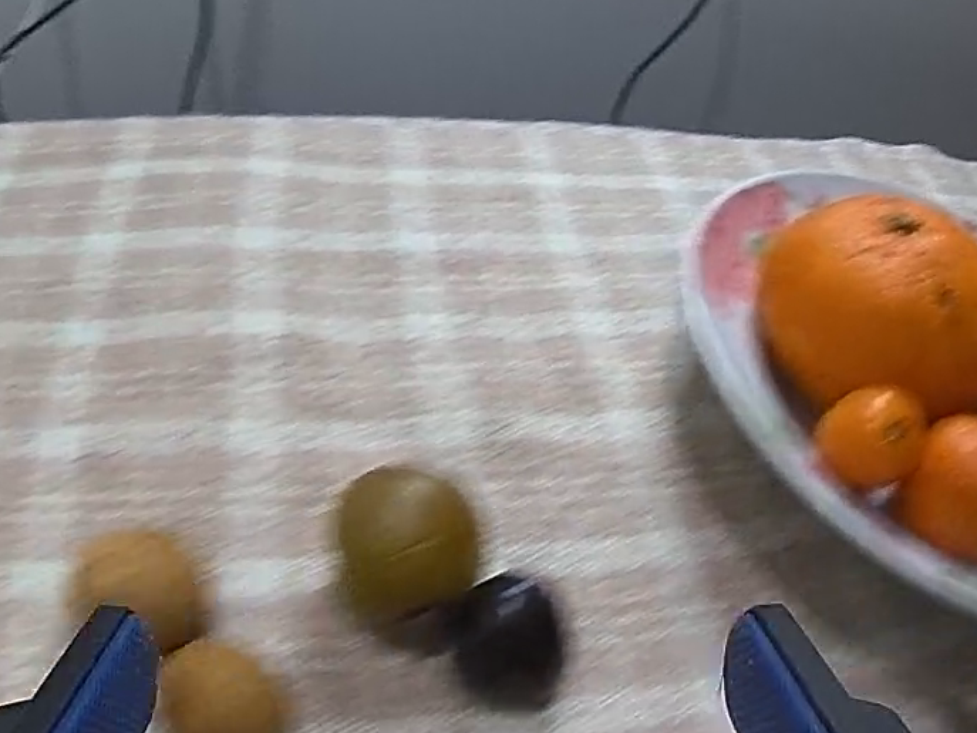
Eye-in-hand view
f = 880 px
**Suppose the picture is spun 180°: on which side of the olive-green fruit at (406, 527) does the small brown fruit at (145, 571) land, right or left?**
right

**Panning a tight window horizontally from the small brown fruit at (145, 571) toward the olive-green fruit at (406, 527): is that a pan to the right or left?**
right

